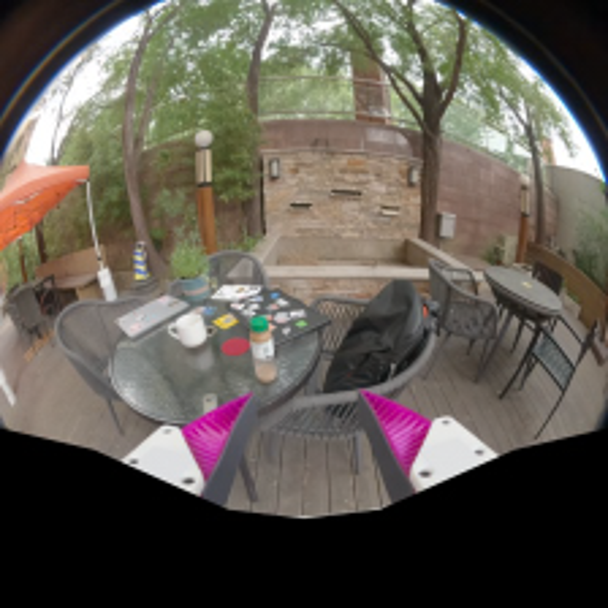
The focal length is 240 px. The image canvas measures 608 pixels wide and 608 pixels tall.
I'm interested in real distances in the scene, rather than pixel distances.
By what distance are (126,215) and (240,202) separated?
7.355 feet

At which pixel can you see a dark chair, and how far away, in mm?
(386, 386), 565 mm

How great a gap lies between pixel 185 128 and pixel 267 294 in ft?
11.69

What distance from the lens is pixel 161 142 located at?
8.760 ft

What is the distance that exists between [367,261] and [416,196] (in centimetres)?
143.0

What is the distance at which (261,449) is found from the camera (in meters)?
1.03

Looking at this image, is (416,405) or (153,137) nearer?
(416,405)

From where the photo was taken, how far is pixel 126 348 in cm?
65.4

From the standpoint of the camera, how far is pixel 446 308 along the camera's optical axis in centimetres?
123.3

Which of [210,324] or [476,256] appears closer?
[210,324]

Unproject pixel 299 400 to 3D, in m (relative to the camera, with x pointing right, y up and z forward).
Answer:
(-0.010, -0.246, 0.565)

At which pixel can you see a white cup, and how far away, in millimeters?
(188,332), 656 millimeters

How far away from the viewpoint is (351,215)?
3.56 m

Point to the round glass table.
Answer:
(164,381)

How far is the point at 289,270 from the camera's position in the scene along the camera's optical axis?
2264 mm

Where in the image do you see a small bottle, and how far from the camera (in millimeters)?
(261, 340), 524 millimeters

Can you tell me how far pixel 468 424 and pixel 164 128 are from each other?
202.25 inches

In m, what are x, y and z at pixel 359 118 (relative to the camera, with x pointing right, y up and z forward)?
(0.924, 3.060, 2.953)

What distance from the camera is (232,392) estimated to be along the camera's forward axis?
53.3 centimetres

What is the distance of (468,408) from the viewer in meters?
1.14
